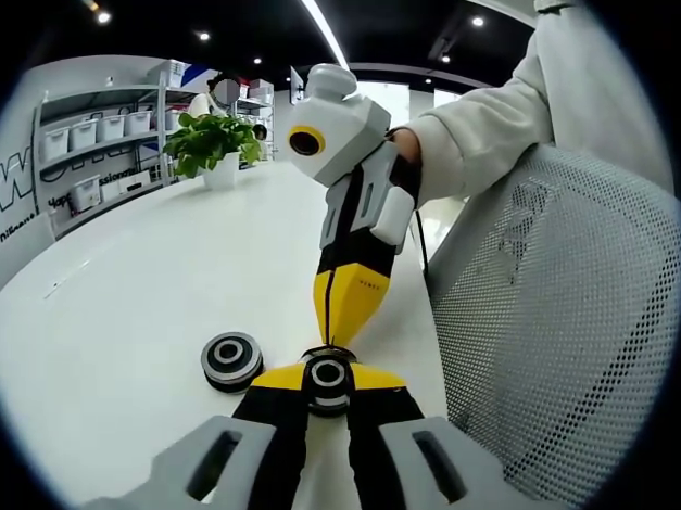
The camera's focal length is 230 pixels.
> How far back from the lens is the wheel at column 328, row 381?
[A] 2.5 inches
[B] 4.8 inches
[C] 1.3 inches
B
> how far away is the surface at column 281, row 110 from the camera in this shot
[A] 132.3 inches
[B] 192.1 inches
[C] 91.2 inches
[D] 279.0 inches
B
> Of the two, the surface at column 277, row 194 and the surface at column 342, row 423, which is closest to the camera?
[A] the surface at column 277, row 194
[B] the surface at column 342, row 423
B
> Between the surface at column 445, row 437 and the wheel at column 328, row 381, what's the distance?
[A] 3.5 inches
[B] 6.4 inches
A
